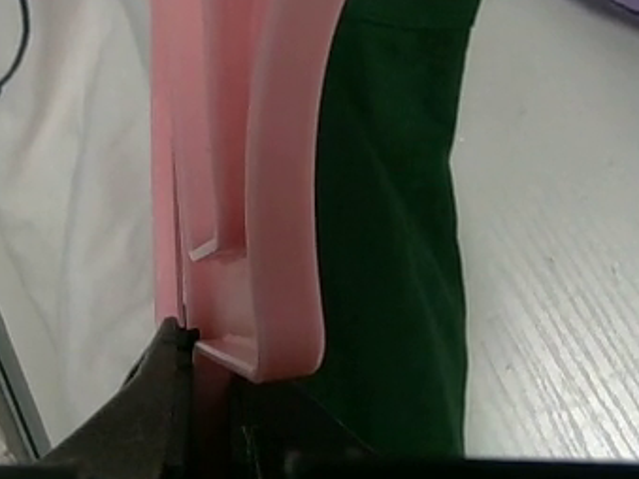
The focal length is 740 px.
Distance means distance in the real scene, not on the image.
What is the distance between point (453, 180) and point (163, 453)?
8.85 inches

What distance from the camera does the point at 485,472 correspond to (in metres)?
0.036

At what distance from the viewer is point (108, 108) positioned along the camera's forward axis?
26.9cm

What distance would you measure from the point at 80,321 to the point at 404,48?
16.1cm

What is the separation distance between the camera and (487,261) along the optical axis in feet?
0.939

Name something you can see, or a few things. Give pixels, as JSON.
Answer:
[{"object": "pink hanger", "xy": [266, 142]}]

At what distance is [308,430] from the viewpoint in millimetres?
91

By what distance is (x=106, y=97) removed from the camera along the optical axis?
0.269 meters

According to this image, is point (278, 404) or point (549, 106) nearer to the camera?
point (278, 404)

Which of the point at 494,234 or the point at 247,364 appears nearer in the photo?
the point at 247,364

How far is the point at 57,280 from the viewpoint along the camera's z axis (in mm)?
289

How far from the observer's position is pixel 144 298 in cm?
27.4

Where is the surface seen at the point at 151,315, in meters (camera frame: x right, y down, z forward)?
(-0.063, 0.029, 0.274)

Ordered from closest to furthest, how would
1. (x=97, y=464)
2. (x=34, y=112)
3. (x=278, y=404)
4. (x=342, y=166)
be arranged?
(x=97, y=464) < (x=278, y=404) < (x=342, y=166) < (x=34, y=112)

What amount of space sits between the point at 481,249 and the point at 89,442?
0.221 metres

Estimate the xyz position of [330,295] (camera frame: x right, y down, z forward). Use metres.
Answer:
(0.003, 0.019, 0.251)

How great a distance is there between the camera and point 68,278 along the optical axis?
0.287 metres
